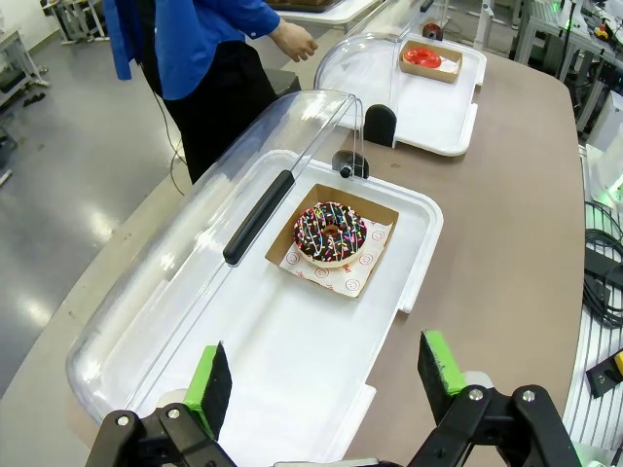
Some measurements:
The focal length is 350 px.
Quick sanity check: the point at 106,281 more than 0.71 m out from the camera? Reply YES or NO.
YES
farther from camera: the point at 343,410 or the point at 273,281?
point at 273,281
Say whether the point at 521,294 sits closer to the lens than the point at 548,51 does. Reply YES or NO.
YES
Estimate the camera's range to the point at 15,152. Give it in m. Just the number.
2.215
Compute the depth of the point at 512,261 in camera coordinates. Give it in m. Just the number.
0.453
Give me the direct distance from the point at 106,281 to the point at 273,281. Give it in m. Just the number.
1.417
I'd like to know the distance between the point at 548,51 and the point at 15,152. Give it in m. Just the number.
4.277
